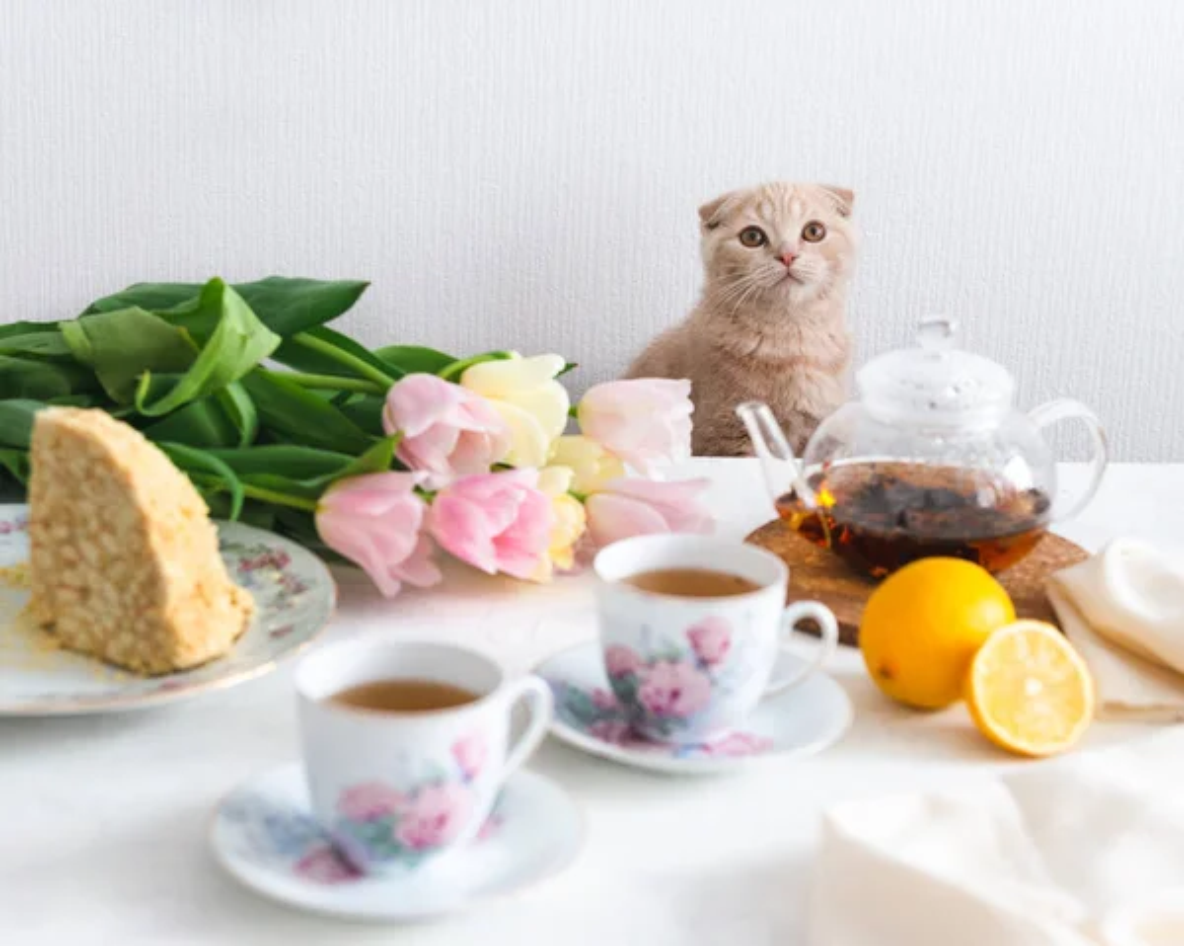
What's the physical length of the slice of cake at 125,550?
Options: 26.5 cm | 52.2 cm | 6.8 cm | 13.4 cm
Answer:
13.4 cm
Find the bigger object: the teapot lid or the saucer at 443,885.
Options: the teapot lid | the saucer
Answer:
the saucer
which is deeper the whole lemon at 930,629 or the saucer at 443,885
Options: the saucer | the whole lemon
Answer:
the whole lemon
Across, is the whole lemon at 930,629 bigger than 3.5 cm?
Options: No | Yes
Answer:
Yes
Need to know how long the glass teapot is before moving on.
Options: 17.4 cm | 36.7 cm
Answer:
17.4 cm
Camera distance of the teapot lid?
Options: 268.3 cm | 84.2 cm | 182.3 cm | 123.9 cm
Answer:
123.9 cm
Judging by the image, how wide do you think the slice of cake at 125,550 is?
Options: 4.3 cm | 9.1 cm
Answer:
9.1 cm
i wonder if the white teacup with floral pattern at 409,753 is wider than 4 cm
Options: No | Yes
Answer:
Yes
